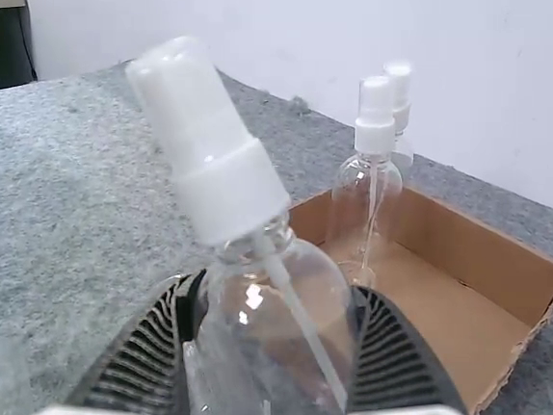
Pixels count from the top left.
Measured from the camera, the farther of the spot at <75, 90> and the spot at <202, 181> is the spot at <75, 90>.
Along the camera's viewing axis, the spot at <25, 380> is 24.6 centimetres out.
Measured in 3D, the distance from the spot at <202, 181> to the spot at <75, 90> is 57.7 centimetres.
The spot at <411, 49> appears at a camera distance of 45.1 centimetres.
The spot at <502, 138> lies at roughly 42.3 centimetres from the camera.
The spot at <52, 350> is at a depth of 26.3 centimetres.
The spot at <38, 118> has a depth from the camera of 51.0 centimetres.
